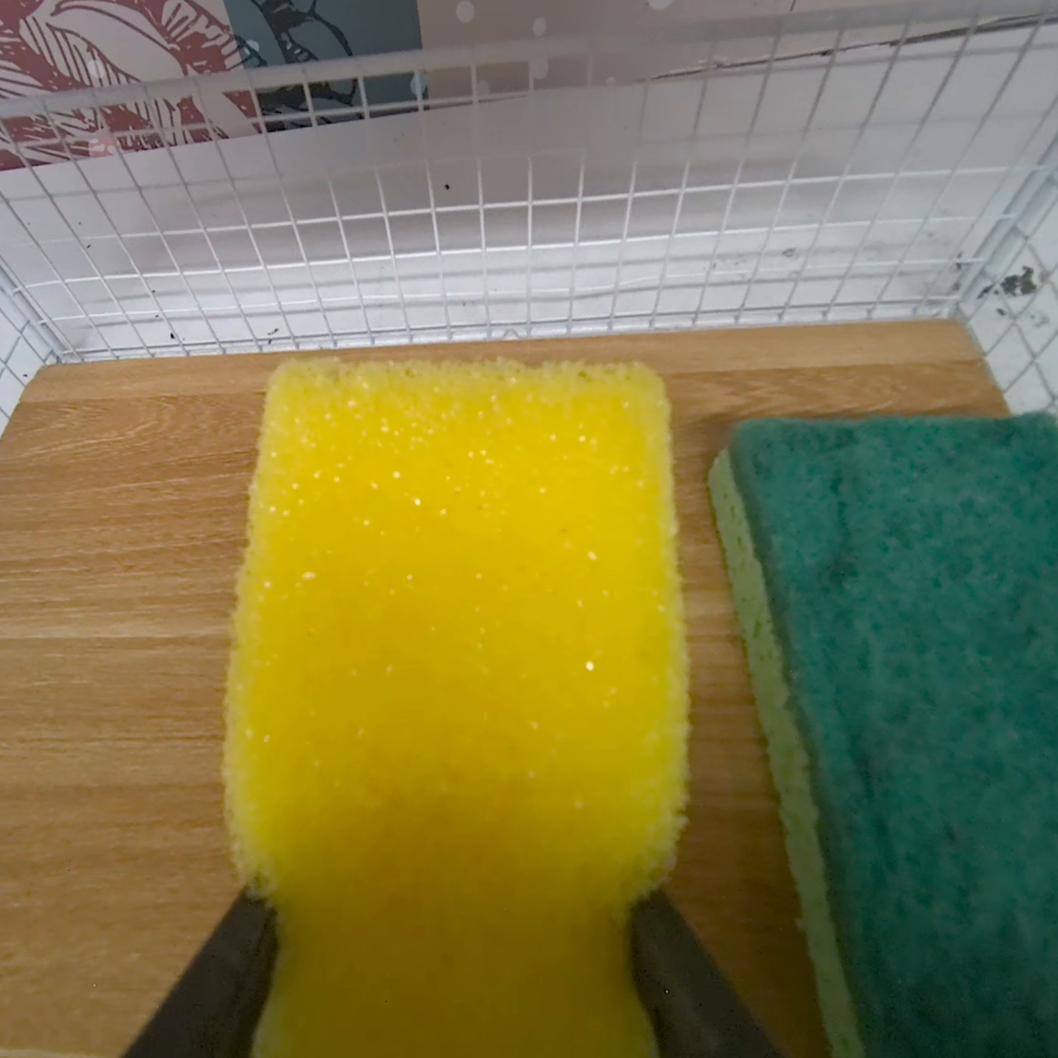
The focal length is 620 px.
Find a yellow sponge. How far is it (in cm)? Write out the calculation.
Position in the image: (457, 682)
Endpoints: (227, 725), (685, 725)
Size in the image = 685 - 227 = 458 px
Physical size ≈ 6.5 cm
Distance from the camera = focal length · physical size / size in the image = 620 · 6.5 / 458 = 8.8 cm
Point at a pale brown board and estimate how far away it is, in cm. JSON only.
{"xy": [8, 886], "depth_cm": 12.9}
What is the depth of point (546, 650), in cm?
8.8
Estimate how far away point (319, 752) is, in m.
0.086
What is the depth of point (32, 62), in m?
0.298
